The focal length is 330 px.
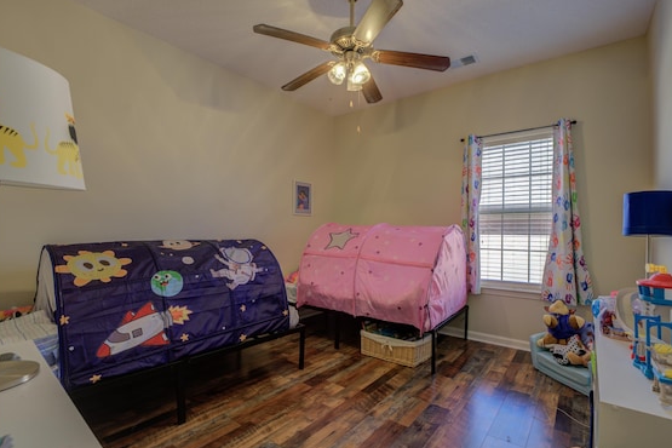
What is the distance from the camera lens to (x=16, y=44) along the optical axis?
2233 mm

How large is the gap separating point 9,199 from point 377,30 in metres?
2.50

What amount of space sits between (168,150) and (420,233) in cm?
232

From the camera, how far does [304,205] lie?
416 centimetres

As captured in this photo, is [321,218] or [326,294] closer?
[326,294]

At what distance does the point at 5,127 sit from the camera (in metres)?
0.81

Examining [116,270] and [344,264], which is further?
[344,264]

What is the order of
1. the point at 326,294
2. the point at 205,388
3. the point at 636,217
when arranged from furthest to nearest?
the point at 326,294
the point at 205,388
the point at 636,217

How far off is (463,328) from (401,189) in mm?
1718

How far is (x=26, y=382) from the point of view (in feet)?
3.14

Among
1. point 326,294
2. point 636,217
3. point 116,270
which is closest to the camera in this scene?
point 636,217

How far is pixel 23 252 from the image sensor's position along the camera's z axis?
2251 millimetres

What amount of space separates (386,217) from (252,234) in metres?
1.61

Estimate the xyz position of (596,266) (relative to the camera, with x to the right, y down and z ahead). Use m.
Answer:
(2.27, 0.37, 2.70)

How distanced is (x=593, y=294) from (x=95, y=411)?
3824 millimetres

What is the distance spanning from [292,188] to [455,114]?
204 centimetres

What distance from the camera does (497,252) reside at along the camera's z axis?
328 centimetres

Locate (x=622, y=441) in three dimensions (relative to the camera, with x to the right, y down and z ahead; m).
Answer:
(0.89, 0.67, 0.95)

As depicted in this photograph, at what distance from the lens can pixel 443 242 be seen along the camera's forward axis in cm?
270

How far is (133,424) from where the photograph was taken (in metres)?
1.97

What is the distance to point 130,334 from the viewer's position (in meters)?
1.83

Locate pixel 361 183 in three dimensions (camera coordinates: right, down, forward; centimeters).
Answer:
(35, -53, 428)

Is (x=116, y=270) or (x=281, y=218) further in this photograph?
(x=281, y=218)
